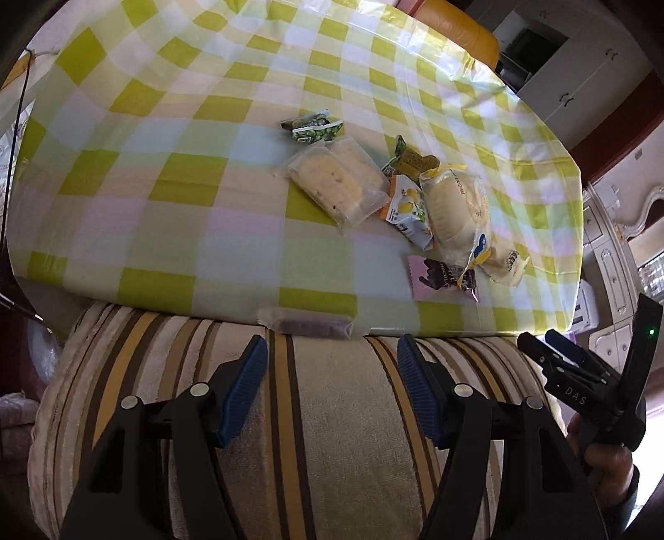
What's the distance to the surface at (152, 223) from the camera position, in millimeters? about 149 mm
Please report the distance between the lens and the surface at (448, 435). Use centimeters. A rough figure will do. about 6 cm
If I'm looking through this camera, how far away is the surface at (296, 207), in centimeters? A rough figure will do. about 20 cm
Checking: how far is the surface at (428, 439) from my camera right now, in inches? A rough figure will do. about 4 in
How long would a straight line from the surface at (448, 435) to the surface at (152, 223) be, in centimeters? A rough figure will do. about 20 cm
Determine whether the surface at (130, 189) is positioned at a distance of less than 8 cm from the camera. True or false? false
